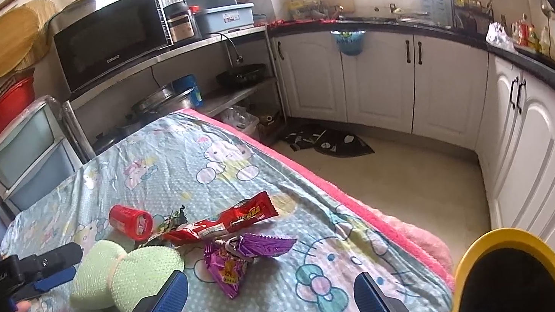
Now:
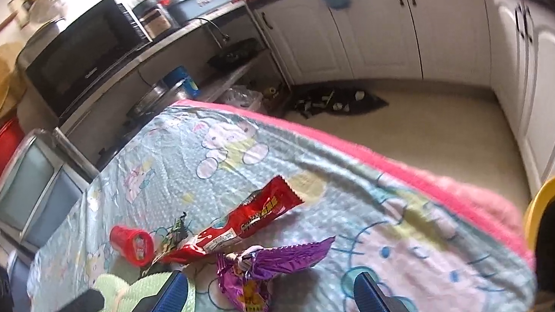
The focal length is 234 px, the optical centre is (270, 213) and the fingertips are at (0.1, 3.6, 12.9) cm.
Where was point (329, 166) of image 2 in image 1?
[303, 193]
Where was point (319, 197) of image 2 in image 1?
[290, 213]
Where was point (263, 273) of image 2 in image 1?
[245, 251]
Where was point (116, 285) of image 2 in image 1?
[116, 249]
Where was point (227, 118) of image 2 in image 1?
[229, 138]
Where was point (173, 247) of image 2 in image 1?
[173, 228]
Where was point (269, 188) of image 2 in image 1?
[256, 199]
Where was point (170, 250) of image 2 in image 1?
[170, 230]
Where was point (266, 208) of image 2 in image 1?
[250, 213]
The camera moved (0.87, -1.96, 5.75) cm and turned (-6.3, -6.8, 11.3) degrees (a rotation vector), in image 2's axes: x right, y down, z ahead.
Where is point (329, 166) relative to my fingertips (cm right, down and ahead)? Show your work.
Match in image 1: (303, 193)
Lens distortion: small
With the camera's turn undone = (303, 193) rotated by (6.3, 6.8, -11.3) degrees = (325, 157)
Disparity in y = 157 - 166 = -9 px, too small to triangulate
Estimated depth ~ 17.9 cm
Right of the camera ~ 4.7 cm
Down from the camera ~ -3.7 cm
Offset = (right, down, depth) - fingertips = (4.7, -3.7, 17.9) - (0.1, 3.6, 12.9) = (4.6, -7.3, 5.0) cm
Would closing now pinch that exact spot? no
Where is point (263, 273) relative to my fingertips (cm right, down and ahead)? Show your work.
Match in image 1: (245, 251)
Lens distortion: small
With the camera's turn undone = (245, 251) rotated by (6.3, 6.8, -11.3) degrees = (278, 226)
Disparity in y = 226 - 273 = -47 px
Pixels from centre = 226 - 213 = 13 px
Depth = (focal length * move down - pixels from centre * move ahead) / disparity = (234 * (-1.96) - 13 * 5.75) / (-47) = (-458.64 - 74.75) / (-47) = -533.39 / (-47) = 11.3 cm
Right of the camera = (x - centre x) * depth / focal length = (263 - 270) * 11.3 / 234 = -0.3 cm
Down from the camera = (y - centre y) * depth / focal length = (273 - 213) * 11.3 / 234 = 2.9 cm
Offset = (right, down, depth) - fingertips = (-0.3, 2.9, 11.3) - (0.1, 3.6, 12.9) = (-0.4, -0.7, -1.6) cm
Would closing now pinch that exact spot? maybe
